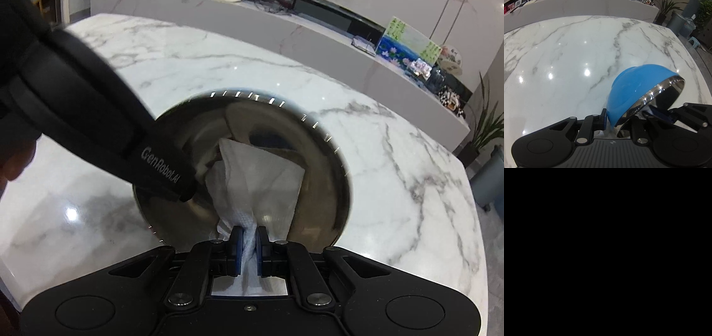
Say the depth of the white marble table at (562, 56).
about 23.5 centimetres
Would the surface at (617, 45) be farther from the viewpoint than the surface at (653, 67)?
yes
distance from camera to the surface at (657, 69)?
about 9.7 centimetres
I want to know how far the surface at (626, 68) is from the camera.
about 25.0 centimetres
The surface at (533, 100) or the surface at (637, 28): which one is farther away from the camera?
the surface at (637, 28)
Can you measure the white marble table at (562, 56) to the surface at (637, 28)?
about 30.8 centimetres
Estimate the distance from the camera to the surface at (686, 111).
about 12.0 centimetres
